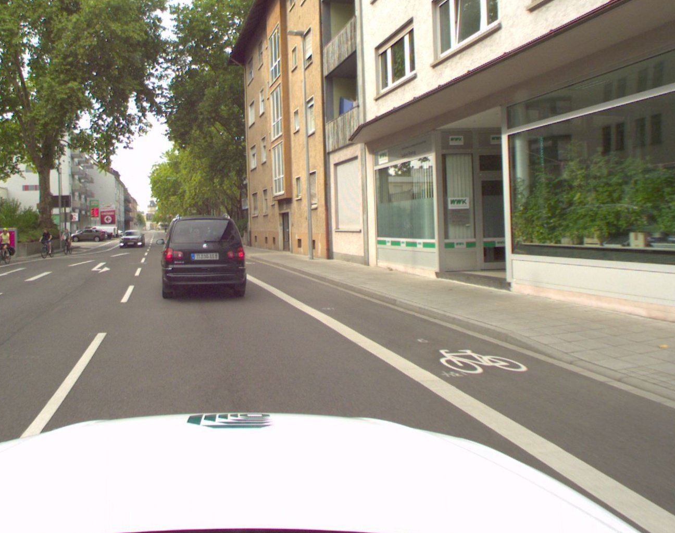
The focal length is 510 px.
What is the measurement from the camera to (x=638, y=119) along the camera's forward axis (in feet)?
37.7

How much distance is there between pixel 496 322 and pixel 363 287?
4.06m

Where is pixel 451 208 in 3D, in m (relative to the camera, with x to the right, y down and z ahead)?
(2.34, -1.30, 11.92)

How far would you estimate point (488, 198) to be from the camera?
48.1ft

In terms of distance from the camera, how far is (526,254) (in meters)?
9.84

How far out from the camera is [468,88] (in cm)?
994

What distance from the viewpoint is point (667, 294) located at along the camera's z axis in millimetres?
7622

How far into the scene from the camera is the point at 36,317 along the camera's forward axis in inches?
308

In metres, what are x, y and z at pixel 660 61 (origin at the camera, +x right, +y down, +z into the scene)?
(4.49, -2.98, 8.35)

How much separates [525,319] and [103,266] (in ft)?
50.9

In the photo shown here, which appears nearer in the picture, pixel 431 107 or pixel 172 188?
pixel 431 107

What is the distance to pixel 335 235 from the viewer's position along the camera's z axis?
1870 cm

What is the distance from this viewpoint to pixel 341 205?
1823 cm

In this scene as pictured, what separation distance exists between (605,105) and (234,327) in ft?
20.3

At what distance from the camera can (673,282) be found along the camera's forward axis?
7562 millimetres

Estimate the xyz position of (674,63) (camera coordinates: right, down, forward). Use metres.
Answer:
(4.02, -2.52, 7.19)

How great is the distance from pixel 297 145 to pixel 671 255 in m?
16.6

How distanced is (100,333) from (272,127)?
66.7ft

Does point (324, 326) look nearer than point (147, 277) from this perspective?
Yes

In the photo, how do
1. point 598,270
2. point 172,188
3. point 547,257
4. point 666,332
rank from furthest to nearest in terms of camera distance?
point 172,188 → point 547,257 → point 598,270 → point 666,332

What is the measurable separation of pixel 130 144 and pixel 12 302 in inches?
1580

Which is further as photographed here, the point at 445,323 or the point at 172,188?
the point at 172,188

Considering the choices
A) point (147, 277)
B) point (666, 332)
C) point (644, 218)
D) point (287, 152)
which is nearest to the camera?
point (666, 332)
